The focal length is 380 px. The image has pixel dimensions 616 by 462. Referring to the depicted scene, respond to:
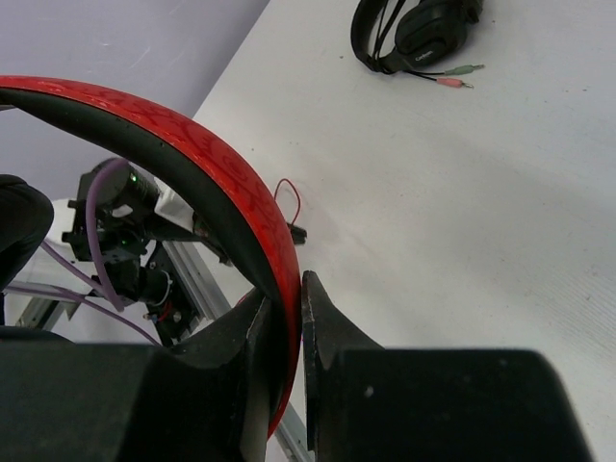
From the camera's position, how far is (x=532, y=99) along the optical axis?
408 mm

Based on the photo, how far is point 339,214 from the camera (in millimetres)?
524

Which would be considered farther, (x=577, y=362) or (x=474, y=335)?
(x=474, y=335)

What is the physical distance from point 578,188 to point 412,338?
0.730 feet

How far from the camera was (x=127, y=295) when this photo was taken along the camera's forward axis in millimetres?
602

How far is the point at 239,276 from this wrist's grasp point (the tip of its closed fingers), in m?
0.472

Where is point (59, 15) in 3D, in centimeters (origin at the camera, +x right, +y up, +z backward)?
(-43.5, 38.6, -65.1)

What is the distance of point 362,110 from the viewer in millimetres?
552

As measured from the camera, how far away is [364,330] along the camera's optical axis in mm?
451

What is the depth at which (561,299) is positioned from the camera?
342 millimetres

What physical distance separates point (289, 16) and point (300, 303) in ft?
2.503

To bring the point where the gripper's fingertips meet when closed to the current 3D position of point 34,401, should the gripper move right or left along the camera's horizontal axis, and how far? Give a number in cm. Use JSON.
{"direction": "left", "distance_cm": 1.7}

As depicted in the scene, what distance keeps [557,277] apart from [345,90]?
1.297ft

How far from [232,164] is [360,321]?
37.9cm

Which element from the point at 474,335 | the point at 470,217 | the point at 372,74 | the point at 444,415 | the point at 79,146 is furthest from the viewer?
the point at 79,146

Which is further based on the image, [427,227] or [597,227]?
[427,227]

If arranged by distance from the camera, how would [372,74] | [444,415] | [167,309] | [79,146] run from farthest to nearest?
[79,146] > [167,309] > [372,74] > [444,415]

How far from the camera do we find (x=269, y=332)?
10.4 centimetres

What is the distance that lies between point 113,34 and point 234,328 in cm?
81.9

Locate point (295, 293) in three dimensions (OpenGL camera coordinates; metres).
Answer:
(-0.004, -0.018, -0.118)

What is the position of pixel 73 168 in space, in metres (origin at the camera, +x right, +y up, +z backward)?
(-0.503, 0.145, -0.799)

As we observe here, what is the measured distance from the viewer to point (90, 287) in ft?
1.879

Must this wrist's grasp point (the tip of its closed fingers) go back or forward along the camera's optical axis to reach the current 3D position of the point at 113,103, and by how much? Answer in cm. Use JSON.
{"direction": "back", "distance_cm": 4.8}

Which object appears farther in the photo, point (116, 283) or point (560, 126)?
point (116, 283)

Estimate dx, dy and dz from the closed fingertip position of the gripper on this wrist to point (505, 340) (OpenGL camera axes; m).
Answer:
(0.196, -0.083, -0.210)

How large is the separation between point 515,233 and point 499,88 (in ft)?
0.584

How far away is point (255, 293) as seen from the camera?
0.115 meters
